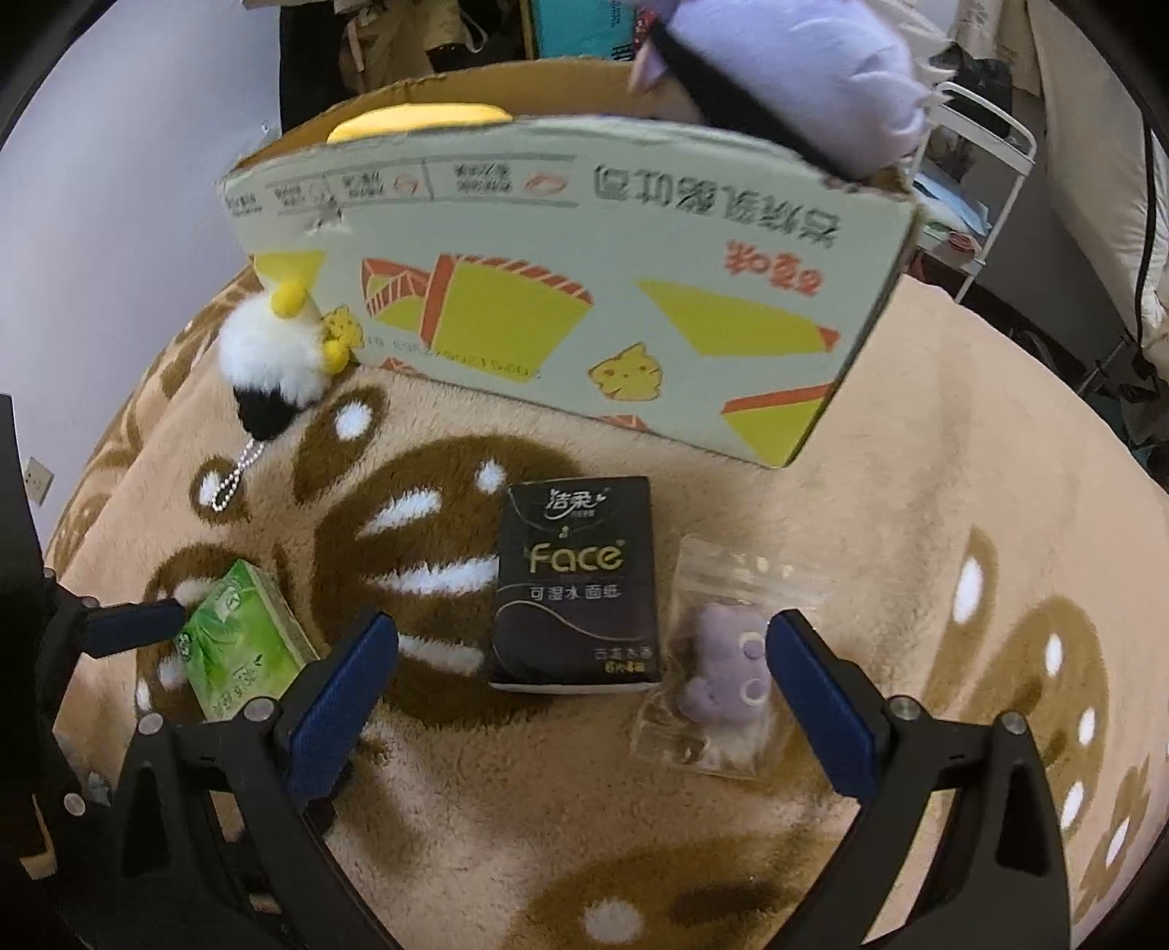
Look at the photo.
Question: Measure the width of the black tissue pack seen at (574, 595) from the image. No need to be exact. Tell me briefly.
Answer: It's about 4cm across.

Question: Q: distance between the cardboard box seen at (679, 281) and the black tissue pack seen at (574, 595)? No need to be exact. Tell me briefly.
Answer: The distance is about 9cm.

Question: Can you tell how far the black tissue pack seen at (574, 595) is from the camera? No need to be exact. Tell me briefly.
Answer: It's about 12cm away.

